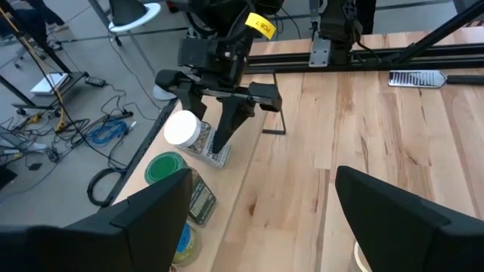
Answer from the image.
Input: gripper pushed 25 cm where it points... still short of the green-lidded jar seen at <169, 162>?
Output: no
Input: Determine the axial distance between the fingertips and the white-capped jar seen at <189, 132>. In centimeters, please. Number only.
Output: 18.1
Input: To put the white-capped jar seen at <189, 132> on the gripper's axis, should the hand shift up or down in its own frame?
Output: down
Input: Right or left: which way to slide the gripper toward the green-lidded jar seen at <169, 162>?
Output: left
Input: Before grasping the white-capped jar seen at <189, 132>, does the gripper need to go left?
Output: yes
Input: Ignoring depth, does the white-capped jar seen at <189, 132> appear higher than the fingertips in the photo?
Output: yes
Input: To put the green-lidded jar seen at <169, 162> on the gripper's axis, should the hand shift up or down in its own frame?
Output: down
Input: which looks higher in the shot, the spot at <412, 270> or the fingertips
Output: the fingertips
